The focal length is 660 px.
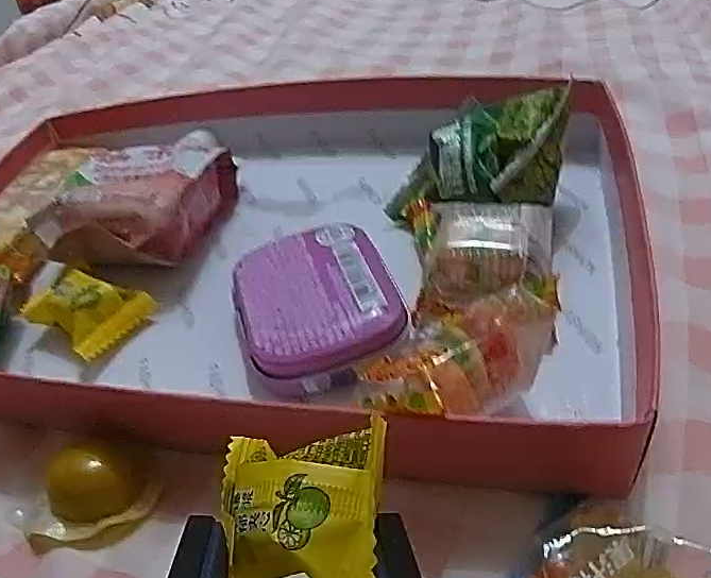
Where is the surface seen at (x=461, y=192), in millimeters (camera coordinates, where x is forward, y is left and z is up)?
(220, -36, 33)

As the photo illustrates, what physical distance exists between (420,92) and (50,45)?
1.841ft

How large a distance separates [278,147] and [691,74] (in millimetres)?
269

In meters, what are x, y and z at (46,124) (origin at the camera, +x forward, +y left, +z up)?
(0.319, 0.164, 0.093)

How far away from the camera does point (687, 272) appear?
0.204m

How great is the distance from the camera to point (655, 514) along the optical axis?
0.141 meters

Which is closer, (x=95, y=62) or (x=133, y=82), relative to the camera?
(x=133, y=82)

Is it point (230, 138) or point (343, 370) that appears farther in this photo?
point (230, 138)

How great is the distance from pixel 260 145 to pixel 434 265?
0.454 feet

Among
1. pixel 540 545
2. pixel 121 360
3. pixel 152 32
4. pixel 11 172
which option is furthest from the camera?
pixel 152 32

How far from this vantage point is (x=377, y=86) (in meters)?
0.277

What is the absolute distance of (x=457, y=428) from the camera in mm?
138

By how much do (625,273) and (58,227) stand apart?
0.200 m

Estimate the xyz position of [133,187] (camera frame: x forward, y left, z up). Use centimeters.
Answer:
(23.4, 8.2, 4.0)

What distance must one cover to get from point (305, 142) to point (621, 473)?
211 mm

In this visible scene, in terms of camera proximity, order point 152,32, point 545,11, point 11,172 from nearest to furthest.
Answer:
point 11,172 < point 545,11 < point 152,32

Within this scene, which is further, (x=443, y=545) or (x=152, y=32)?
(x=152, y=32)

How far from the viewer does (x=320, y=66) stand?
41.3 centimetres

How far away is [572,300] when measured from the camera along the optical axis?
201 mm

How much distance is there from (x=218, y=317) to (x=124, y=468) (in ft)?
0.221

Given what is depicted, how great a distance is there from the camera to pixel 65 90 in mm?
475

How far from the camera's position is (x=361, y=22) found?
1.663 feet

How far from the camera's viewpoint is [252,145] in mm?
305
